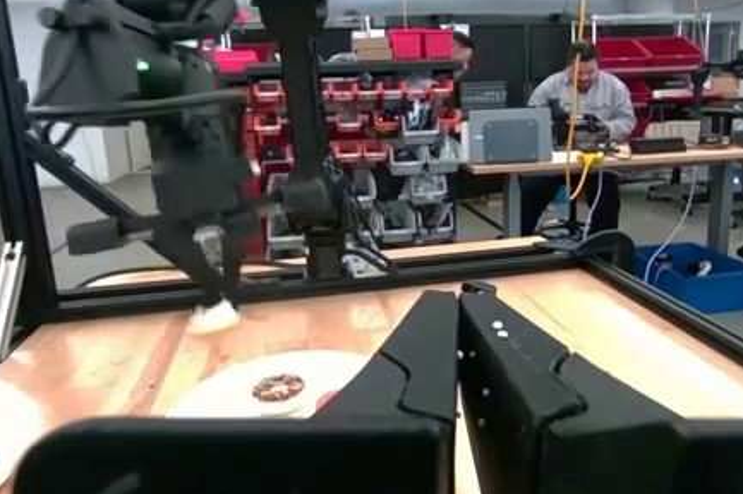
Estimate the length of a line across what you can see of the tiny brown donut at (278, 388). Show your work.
Actual span: about 4.3 cm
Edges: (253, 388), (302, 388)
Span in pixels = 302 - 253 = 49 px
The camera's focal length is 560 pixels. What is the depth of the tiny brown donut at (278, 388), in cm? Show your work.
Depth = focal length * actual span / span in pixels = 560 * 4.3 / 49 = 49.1 cm
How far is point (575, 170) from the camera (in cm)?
229.2
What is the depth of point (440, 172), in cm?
221.9
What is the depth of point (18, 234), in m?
0.63
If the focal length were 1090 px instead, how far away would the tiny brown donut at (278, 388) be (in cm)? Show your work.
Depth = focal length * actual span / span in pixels = 1090 * 4.3 / 49 = 95.7 cm
